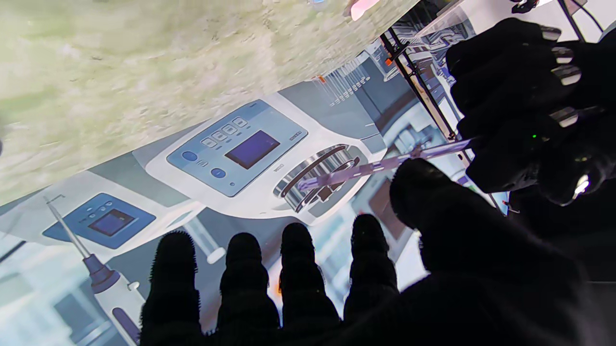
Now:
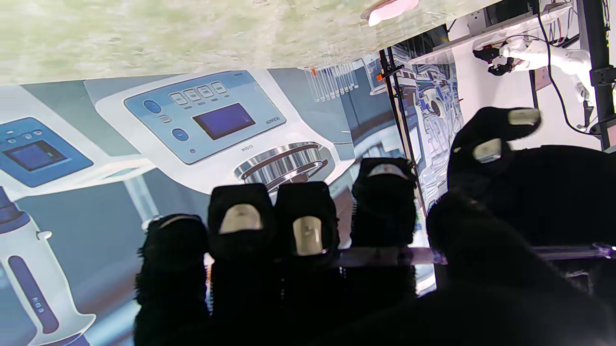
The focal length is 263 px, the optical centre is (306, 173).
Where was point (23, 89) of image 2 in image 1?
[90, 172]
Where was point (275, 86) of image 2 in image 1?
[289, 104]
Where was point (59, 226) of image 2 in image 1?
[144, 275]
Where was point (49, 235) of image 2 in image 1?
[137, 284]
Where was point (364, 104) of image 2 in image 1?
[380, 92]
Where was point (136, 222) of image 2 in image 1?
[202, 258]
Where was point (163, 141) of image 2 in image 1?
[206, 182]
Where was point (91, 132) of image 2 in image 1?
[147, 192]
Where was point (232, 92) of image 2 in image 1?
[252, 123]
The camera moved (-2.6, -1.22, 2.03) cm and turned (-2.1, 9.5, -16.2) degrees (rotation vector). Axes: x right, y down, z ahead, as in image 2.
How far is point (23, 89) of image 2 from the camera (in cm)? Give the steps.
Match in image 1: (90, 172)
Lens distortion: too large to triangulate
Estimated depth ≈ 37.7 cm
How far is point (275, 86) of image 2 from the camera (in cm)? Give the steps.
Match in image 1: (289, 104)
Lens distortion: small
Corrected for the turn = (289, 104) rotated by (2.1, -9.5, 16.2) degrees = (267, 84)
Shift in x = 267 − 275 = -8 px, too small to triangulate
Estimated depth ≈ 75.8 cm
